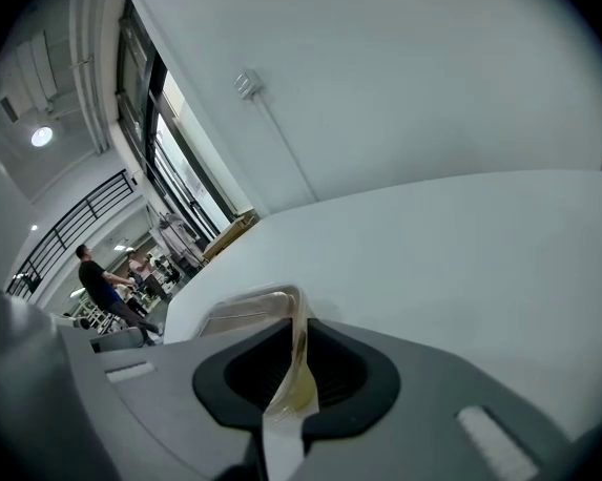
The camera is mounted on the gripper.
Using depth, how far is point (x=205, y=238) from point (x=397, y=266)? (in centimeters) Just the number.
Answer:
357.0
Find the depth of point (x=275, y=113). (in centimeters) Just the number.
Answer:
46.5
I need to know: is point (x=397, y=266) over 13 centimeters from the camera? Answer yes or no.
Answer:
Yes
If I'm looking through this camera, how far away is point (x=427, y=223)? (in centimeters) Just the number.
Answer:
21.8
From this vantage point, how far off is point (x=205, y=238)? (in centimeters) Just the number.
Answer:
303.2
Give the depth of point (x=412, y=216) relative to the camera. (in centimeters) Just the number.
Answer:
24.8
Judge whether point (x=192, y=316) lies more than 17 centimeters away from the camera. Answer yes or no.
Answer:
Yes
